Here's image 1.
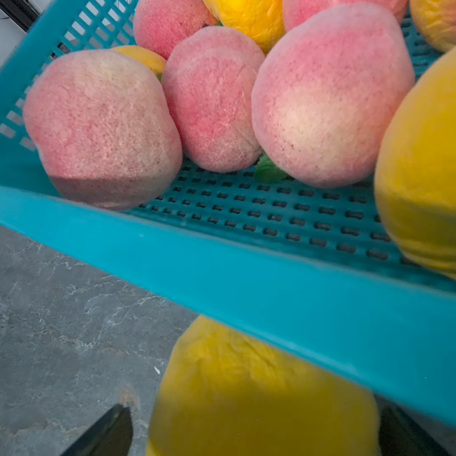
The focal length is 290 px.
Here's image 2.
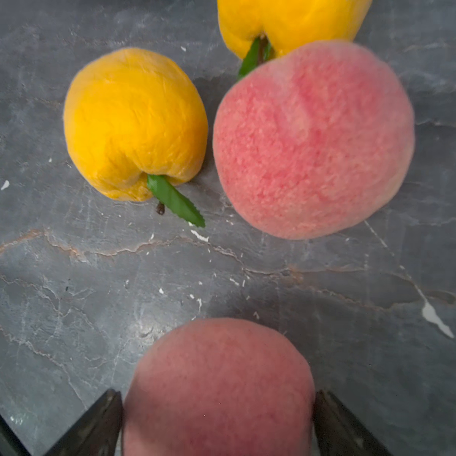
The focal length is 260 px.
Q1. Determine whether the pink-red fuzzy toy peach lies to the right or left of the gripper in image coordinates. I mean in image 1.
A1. Left.

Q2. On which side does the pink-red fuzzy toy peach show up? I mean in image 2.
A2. Right.

